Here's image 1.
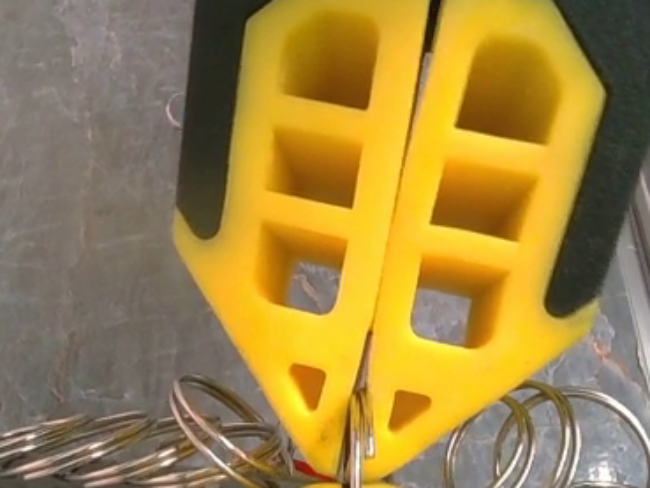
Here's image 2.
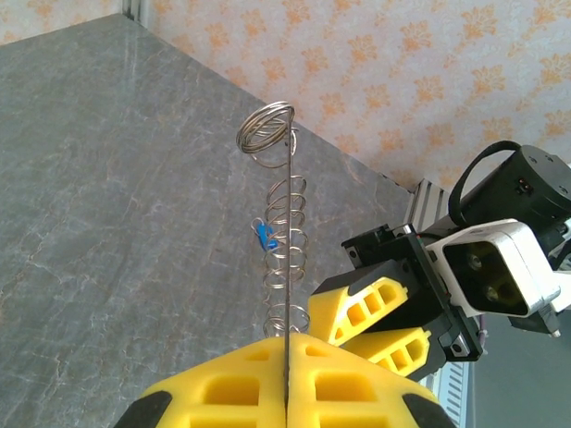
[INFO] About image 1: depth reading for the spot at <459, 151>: 78 millimeters
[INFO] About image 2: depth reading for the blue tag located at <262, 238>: 513 millimeters
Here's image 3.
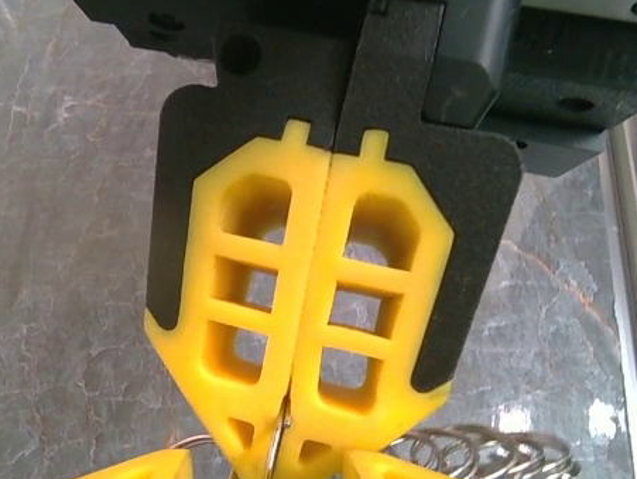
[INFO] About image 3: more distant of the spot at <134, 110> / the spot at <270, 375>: the spot at <134, 110>
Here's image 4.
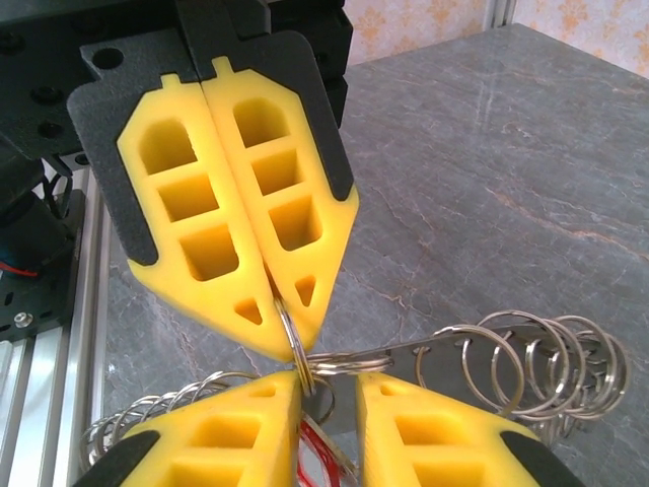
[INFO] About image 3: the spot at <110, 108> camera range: 349 millimeters
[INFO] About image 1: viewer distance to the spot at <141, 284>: 288 millimeters
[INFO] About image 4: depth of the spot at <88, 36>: 87 millimeters
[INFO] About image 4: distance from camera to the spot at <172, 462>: 57 millimeters
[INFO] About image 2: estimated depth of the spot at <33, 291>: 364 millimeters
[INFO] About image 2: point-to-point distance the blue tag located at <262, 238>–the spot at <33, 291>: 273 millimeters
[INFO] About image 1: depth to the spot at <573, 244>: 79 millimeters
